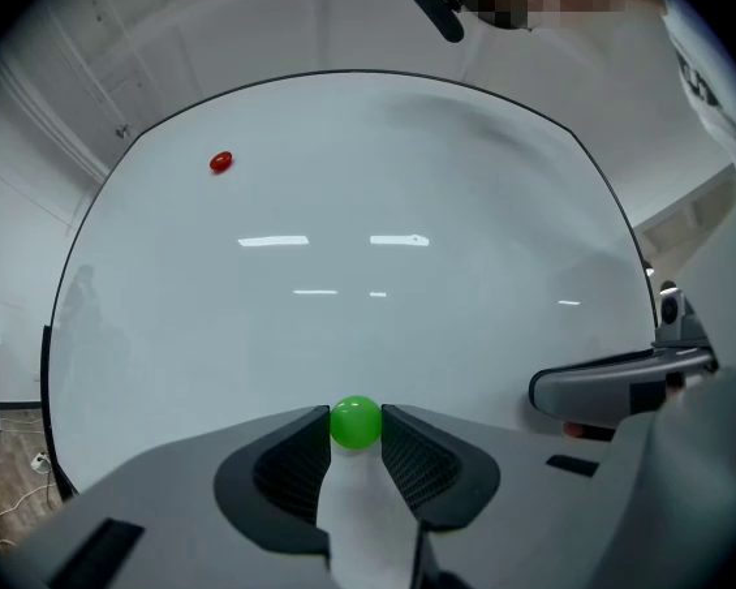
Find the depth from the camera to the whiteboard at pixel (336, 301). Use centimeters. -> It's 13.6 cm away.
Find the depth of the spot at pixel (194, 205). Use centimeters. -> It's 16.1 cm away.
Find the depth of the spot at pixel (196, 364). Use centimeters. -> It's 11.8 cm away.
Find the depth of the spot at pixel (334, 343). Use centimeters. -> It's 12.8 cm away.
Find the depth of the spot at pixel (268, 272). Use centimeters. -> It's 14.1 cm away.
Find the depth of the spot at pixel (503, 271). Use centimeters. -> It's 14.8 cm away.
